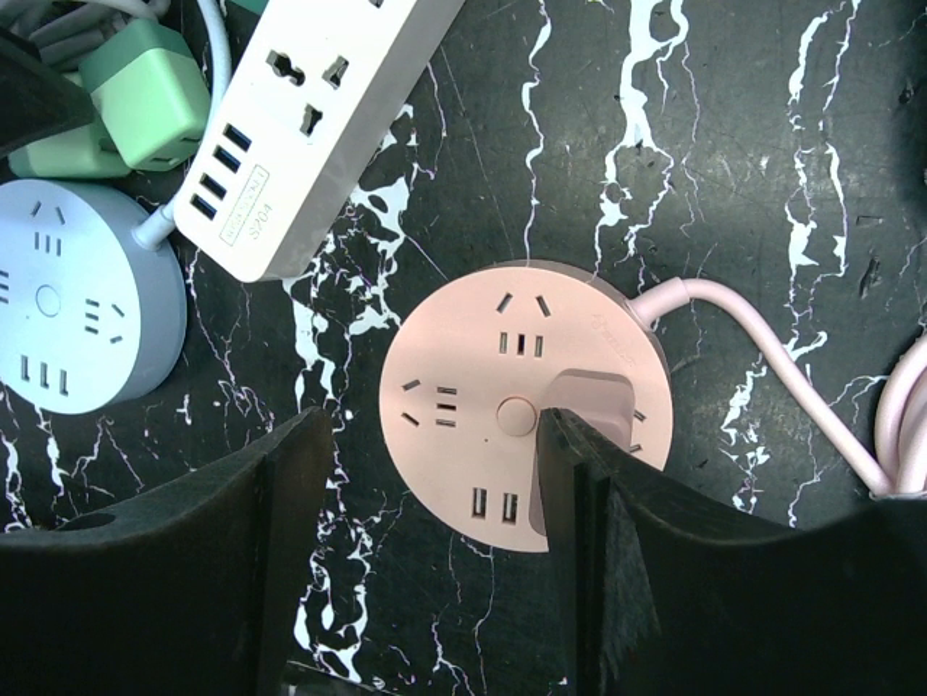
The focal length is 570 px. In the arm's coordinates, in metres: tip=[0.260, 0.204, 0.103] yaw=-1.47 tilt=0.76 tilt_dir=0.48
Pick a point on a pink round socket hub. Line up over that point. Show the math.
Pink round socket hub: at (471, 384)
Where the gripper would land: (492, 370)
Error right in the image ≈ -0.008 m
Error up in the image ≈ -0.005 m
Image right, in the arm's axes = (cos(yaw), sin(yaw)) = (cos(-1.47), sin(-1.47)) = (0.101, -0.995)
Image up, in the arm's axes = (-sin(yaw), cos(yaw)) = (0.995, 0.101)
Move = error right * image right + error up * image up = -0.008 * (0.101, -0.995) + (-0.005) * (0.995, 0.101) = (-0.006, 0.007) m
Goal = tip + move = (0.260, 0.204) + (-0.006, 0.007) = (0.254, 0.211) m
Distance to move = sqrt((-0.006)^2 + 0.007^2) = 0.009 m
Lined up before moving (within 0.02 m)? 0.009 < 0.02, so yes
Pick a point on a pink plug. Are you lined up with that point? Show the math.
Pink plug: at (597, 395)
Where the gripper would land: (492, 370)
Error right in the image ≈ 0.039 m
Error up in the image ≈ 0.000 m
Image right, in the arm's axes = (cos(yaw), sin(yaw)) = (cos(-1.47), sin(-1.47)) = (0.101, -0.995)
Image up, in the arm's axes = (-sin(yaw), cos(yaw)) = (0.995, 0.101)
Move = error right * image right + error up * image up = 0.039 * (0.101, -0.995) + 0.000 * (0.995, 0.101) = (0.004, -0.039) m
Goal = tip + move = (0.260, 0.204) + (0.004, -0.039) = (0.264, 0.165) m
Distance to move = sqrt(0.004^2 + (-0.039)^2) = 0.039 m
Lined up (within 0.02 m)? 0.039 >= 0.02, so no
